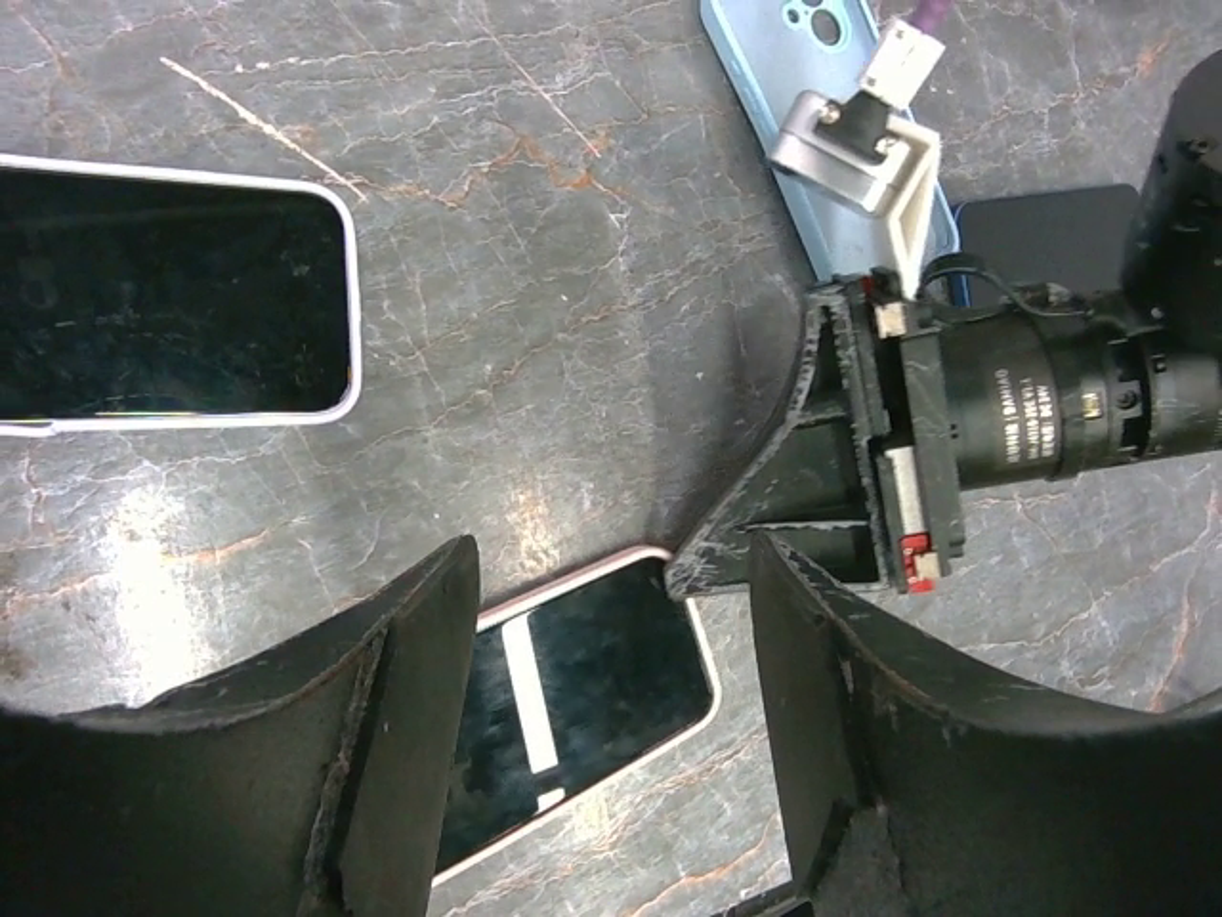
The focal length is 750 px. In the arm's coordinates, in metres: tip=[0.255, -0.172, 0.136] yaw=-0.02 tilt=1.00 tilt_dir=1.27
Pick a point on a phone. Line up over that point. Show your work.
Phone: pixel (176, 297)
Where the gripper would land: (476, 534)
Offset right in the image ≈ -0.092 m
Offset up in the image ≈ 0.071 m
Image right, in the arm's axes = (cos(yaw), sin(yaw)) = (cos(-0.02), sin(-0.02)) = (1.000, -0.020)
Image up, in the arm's axes = (-sin(yaw), cos(yaw)) = (0.020, 1.000)
Move = offset right * image right + offset up * image up = -0.092 * (1.000, -0.020) + 0.071 * (0.020, 1.000) = (-0.091, 0.073) m
New position = tip + move = (0.255, -0.172) + (-0.091, 0.073) = (0.164, -0.099) m
Distance to move = sqrt((-0.091)^2 + 0.073^2) = 0.117 m
Already lined up (within 0.02 m)? 0.117 >= 0.02, so no
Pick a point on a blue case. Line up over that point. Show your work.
Blue case: pixel (774, 56)
Where the gripper would land: (476, 534)
Offset right in the image ≈ 0.122 m
Offset up in the image ≈ 0.199 m
Image right, in the arm's axes = (cos(yaw), sin(yaw)) = (cos(-0.02), sin(-0.02)) = (1.000, -0.020)
Image up, in the arm's axes = (-sin(yaw), cos(yaw)) = (0.020, 1.000)
Move = offset right * image right + offset up * image up = 0.122 * (1.000, -0.020) + 0.199 * (0.020, 1.000) = (0.126, 0.197) m
New position = tip + move = (0.255, -0.172) + (0.126, 0.197) = (0.381, 0.025) m
Distance to move = sqrt(0.126^2 + 0.197^2) = 0.234 m
Already lined up (within 0.02 m)? 0.234 >= 0.02, so no
